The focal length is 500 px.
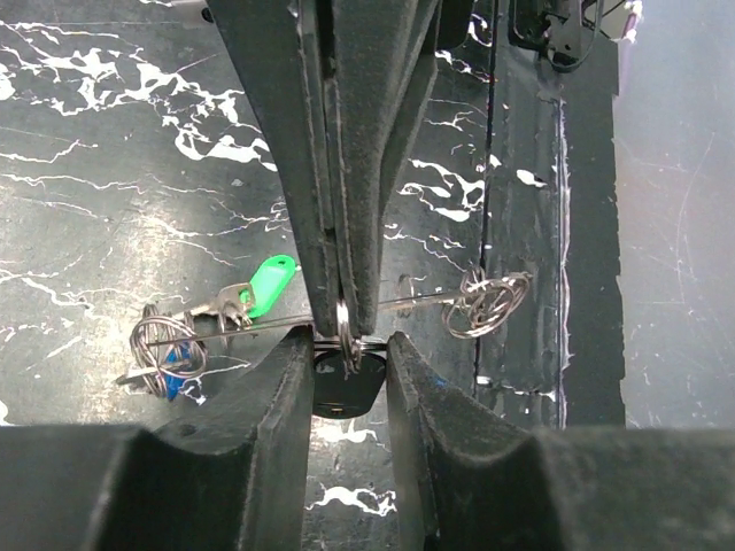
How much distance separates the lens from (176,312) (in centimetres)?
27.5

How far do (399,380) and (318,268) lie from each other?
29mm

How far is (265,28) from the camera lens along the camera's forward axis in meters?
0.08

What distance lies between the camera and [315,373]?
0.13 m

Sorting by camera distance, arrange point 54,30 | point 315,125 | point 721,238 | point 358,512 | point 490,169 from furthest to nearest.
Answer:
point 721,238
point 490,169
point 54,30
point 358,512
point 315,125

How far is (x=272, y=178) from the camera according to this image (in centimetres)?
31.8

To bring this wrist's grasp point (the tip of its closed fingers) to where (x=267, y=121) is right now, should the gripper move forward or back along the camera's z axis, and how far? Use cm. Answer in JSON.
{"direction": "back", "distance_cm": 6.1}

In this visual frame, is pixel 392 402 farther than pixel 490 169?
No

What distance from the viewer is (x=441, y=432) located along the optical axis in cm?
7.3

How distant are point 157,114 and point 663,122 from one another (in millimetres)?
440

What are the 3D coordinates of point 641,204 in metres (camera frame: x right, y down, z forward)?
(0.232, -0.060, 0.423)

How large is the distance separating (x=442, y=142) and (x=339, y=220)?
0.973 feet

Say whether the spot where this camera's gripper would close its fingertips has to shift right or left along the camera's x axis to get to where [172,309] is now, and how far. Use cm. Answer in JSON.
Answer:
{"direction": "left", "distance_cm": 10.3}

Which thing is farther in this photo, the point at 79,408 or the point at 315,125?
the point at 79,408

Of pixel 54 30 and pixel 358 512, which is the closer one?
pixel 358 512

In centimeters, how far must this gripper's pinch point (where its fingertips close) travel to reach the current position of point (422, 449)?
8.1

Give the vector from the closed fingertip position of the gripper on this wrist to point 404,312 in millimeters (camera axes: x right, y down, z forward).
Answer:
(29, 5, 171)

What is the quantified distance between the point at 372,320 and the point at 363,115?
44 mm

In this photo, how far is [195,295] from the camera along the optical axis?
28.1cm

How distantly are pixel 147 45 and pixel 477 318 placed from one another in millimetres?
279

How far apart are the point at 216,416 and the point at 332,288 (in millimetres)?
36

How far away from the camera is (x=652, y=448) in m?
0.03

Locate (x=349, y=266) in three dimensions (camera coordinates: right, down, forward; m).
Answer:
(-0.004, -0.002, 0.101)

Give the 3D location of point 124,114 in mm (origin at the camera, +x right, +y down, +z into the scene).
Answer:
(-148, -99, 299)

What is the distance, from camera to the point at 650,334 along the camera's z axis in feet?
1.26

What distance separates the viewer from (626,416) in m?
0.35

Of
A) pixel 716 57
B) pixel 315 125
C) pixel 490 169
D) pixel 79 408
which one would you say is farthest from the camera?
pixel 716 57
